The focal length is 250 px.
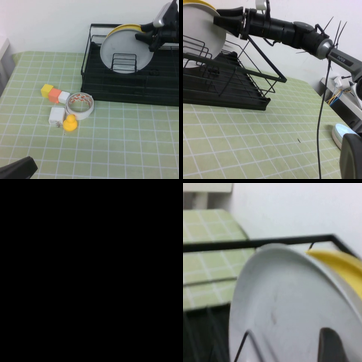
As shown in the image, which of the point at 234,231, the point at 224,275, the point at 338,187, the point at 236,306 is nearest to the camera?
the point at 236,306

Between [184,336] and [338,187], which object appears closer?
[184,336]

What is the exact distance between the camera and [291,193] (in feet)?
1.468

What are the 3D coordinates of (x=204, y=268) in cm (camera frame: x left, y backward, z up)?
(11.5, -42.8, 0.7)

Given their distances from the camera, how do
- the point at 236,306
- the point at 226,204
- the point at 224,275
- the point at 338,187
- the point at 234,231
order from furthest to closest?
1. the point at 226,204
2. the point at 234,231
3. the point at 224,275
4. the point at 338,187
5. the point at 236,306

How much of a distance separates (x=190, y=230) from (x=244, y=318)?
1.016 feet

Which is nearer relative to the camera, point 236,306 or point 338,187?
point 236,306

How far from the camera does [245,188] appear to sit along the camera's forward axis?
59.7 centimetres

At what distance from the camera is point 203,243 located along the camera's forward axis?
0.259 metres

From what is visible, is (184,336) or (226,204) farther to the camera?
(226,204)

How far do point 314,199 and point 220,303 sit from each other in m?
0.216

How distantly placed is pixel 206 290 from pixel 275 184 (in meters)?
0.242

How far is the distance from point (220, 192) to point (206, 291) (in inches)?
16.20

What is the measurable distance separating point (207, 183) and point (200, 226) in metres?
0.164

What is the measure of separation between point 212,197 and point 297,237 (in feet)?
1.692

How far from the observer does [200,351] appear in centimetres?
28.9

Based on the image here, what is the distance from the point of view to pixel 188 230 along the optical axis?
499 millimetres

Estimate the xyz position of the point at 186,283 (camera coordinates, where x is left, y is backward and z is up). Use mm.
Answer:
(134, -395, -18)

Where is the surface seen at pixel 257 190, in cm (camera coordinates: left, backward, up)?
(3.2, -55.0, 17.7)

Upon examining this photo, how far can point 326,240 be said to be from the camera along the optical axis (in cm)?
33.2

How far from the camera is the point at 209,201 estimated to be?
0.761m

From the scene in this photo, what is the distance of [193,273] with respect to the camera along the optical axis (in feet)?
1.361
